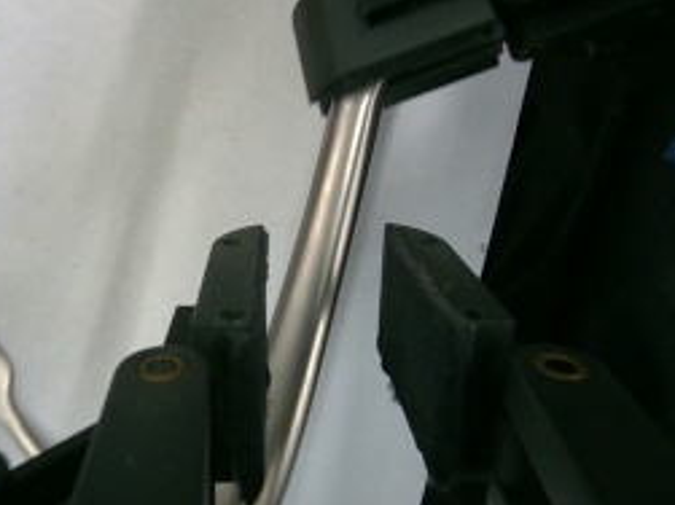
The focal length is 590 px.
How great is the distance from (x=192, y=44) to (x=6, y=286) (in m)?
0.106

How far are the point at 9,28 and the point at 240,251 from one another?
0.164m

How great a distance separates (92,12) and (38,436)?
0.147m

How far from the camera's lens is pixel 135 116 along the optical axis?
0.650 feet

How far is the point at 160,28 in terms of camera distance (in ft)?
0.662

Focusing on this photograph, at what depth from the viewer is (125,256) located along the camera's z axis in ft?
0.640

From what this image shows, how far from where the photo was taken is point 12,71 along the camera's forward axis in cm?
18.7

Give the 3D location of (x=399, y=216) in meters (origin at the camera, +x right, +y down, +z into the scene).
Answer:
(0.023, -0.014, 0.223)

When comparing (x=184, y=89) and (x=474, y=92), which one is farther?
(x=474, y=92)

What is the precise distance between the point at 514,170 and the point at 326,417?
0.491ft

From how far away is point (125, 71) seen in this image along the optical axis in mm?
198

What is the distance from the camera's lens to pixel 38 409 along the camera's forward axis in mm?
185

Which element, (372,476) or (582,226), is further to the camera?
(582,226)

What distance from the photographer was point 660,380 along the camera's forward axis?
26.1cm

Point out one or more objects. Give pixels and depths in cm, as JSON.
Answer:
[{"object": "slim steel utensil handle", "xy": [342, 181], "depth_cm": 8.9}]

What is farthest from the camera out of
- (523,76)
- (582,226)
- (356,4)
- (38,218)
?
(582,226)

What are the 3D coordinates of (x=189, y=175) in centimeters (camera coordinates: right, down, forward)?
(-5.3, -2.7, 20.2)

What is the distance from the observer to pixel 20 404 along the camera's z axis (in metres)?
0.183
